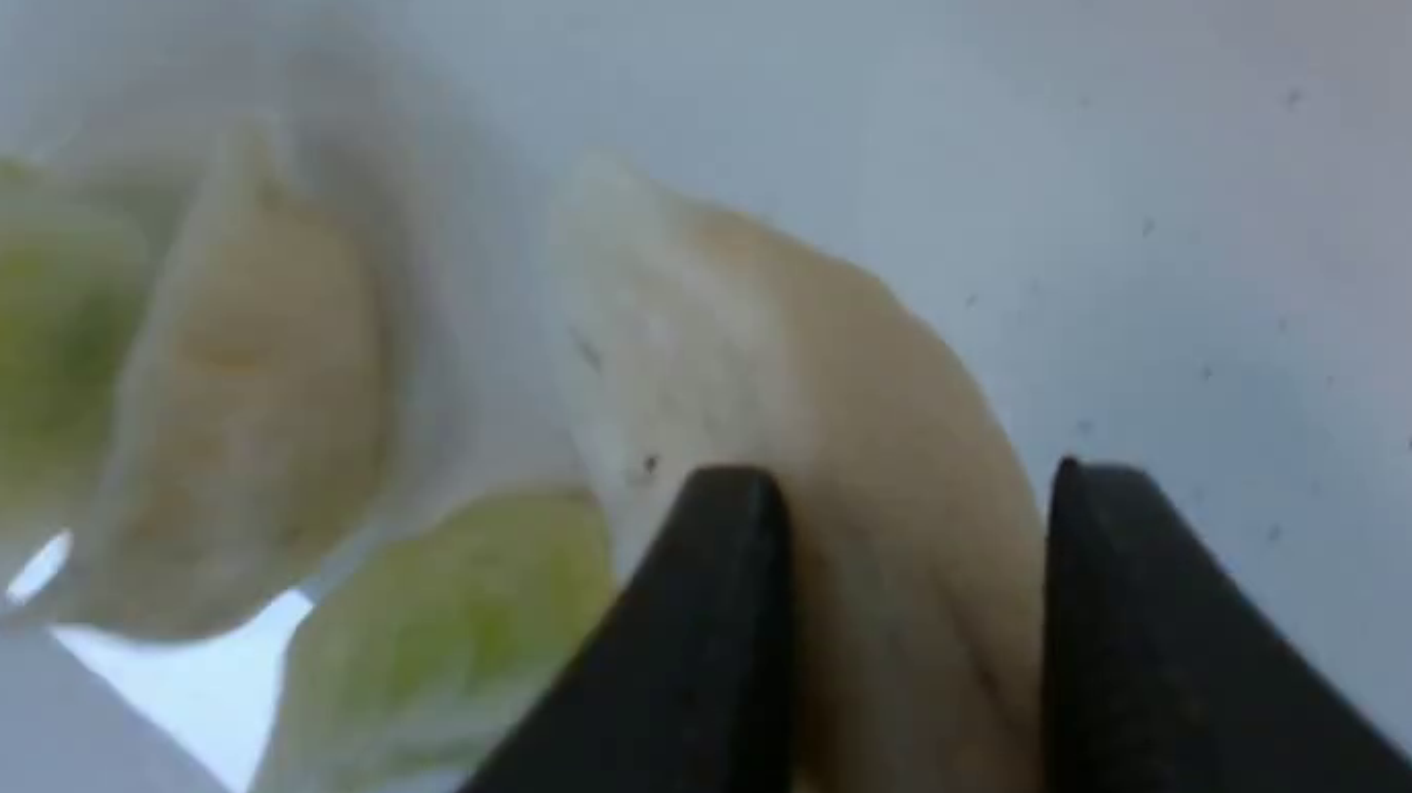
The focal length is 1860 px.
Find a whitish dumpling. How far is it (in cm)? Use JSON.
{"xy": [243, 469], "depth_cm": 19.4}
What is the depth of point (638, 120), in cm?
20.2
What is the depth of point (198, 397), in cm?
19.3
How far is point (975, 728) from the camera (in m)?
0.11
